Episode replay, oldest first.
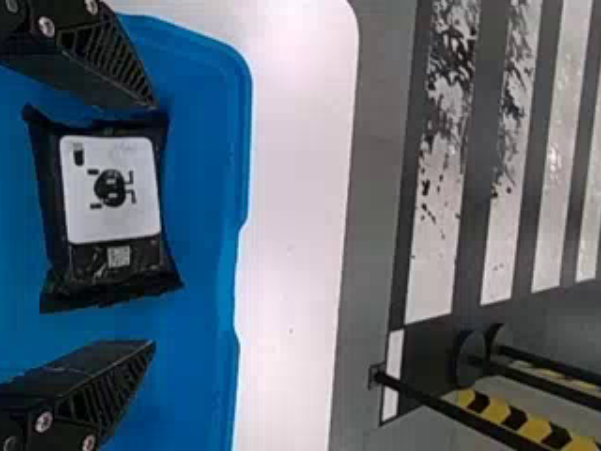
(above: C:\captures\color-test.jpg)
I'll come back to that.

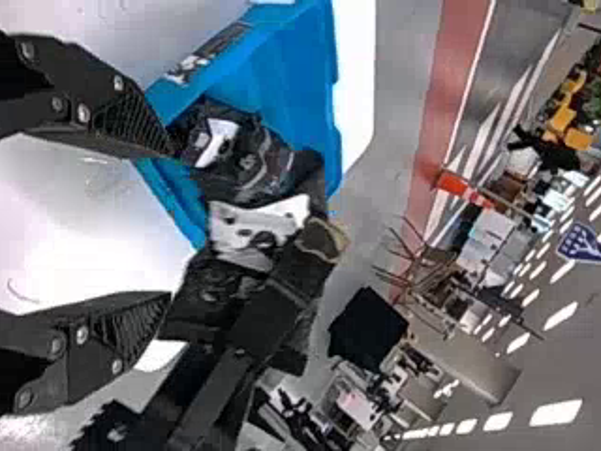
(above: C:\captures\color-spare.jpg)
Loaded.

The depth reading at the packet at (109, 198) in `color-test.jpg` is 0.8 ft.
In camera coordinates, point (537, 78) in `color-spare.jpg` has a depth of 20.6 ft.
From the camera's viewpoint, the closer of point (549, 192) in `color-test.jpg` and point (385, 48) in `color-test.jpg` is point (385, 48) in `color-test.jpg`.
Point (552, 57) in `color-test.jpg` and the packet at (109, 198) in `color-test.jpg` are 10.4 ft apart.
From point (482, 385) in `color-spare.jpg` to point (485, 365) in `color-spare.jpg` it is 1.2 ft.
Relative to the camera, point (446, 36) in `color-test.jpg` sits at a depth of 6.0 ft.
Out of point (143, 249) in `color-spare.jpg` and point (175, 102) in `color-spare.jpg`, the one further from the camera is point (143, 249) in `color-spare.jpg`.
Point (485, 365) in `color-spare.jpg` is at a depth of 22.4 ft.
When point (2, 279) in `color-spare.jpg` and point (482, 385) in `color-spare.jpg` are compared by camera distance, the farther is point (482, 385) in `color-spare.jpg`.
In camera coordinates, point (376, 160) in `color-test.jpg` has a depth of 5.3 ft.
